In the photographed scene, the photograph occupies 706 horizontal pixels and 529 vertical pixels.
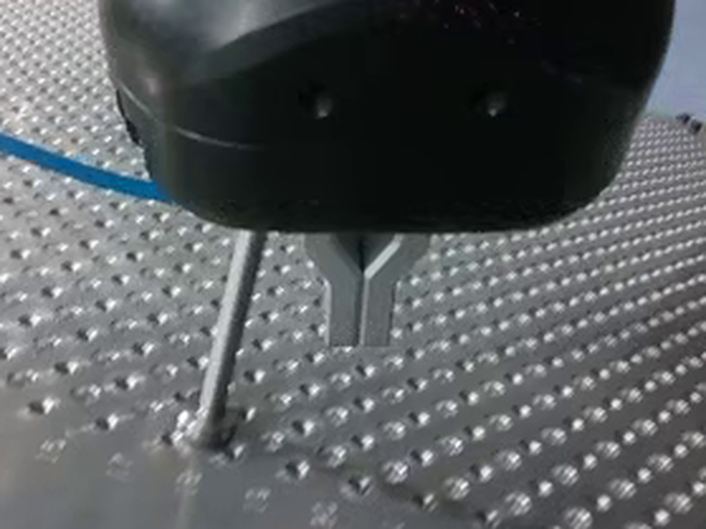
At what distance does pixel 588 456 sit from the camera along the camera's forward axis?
0.280 meters

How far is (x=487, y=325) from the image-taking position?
343 millimetres

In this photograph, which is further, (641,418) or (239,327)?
(641,418)

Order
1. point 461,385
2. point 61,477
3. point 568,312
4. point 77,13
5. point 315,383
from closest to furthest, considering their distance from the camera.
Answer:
1. point 61,477
2. point 315,383
3. point 461,385
4. point 568,312
5. point 77,13

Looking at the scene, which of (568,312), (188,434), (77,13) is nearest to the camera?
(188,434)

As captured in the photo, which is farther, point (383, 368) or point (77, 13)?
point (77, 13)

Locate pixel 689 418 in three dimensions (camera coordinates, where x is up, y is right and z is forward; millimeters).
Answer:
(-62, 135, 321)

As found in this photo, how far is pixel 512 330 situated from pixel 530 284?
0.053m

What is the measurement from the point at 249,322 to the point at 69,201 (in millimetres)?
111

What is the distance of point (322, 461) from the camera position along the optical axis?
23.9cm

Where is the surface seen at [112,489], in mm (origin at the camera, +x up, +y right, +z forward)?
(-62, -66, 207)

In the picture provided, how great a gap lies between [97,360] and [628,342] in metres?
0.240

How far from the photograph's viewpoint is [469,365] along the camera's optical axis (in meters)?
0.312

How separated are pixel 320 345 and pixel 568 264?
185 mm

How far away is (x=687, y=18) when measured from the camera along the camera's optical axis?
110.9 cm

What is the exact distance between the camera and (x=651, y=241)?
19.22 inches

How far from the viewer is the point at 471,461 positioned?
0.259 metres

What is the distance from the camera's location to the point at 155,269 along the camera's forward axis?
31.1 cm

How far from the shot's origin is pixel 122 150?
1.319 feet

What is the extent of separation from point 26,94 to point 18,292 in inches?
8.12

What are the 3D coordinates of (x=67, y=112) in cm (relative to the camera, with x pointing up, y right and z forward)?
(8.6, -16.2, 42.8)

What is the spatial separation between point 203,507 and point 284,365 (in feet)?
0.253

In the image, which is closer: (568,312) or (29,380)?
(29,380)
